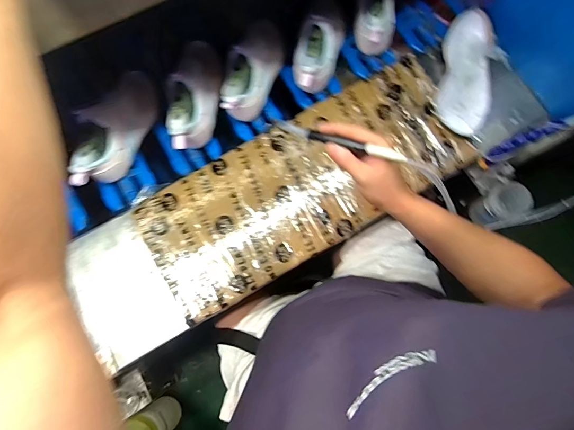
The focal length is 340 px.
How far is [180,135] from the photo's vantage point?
0.60 metres

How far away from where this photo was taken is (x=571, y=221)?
1107 mm

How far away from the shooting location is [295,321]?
0.41m

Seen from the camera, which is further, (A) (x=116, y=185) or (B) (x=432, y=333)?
(A) (x=116, y=185)

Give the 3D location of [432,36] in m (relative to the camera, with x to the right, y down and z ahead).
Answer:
(0.314, -0.383, 0.703)

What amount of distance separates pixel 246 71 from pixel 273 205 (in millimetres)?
250

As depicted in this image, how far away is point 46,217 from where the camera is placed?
0.20 m

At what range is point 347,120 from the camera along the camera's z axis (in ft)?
2.04

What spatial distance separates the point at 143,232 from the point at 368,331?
17.61 inches

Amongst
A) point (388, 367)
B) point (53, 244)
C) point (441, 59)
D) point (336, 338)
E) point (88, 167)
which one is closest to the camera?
point (53, 244)

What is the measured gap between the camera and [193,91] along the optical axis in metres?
0.61

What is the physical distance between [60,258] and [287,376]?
0.20 metres

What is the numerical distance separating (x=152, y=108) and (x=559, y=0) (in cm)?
78.2

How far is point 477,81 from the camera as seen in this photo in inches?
24.65

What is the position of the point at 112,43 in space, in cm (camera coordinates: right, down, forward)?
(-36.1, -35.8, 72.8)

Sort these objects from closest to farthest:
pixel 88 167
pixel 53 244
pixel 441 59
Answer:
1. pixel 53 244
2. pixel 88 167
3. pixel 441 59

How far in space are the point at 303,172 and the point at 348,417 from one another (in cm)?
44.9

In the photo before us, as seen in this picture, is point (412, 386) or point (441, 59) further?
point (441, 59)

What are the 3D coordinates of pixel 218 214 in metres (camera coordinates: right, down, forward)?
(-0.119, 0.000, 0.600)

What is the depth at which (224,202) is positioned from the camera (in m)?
0.60

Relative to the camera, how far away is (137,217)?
0.60 meters

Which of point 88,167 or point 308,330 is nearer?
point 308,330

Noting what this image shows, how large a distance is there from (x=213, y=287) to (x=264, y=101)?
1.192ft
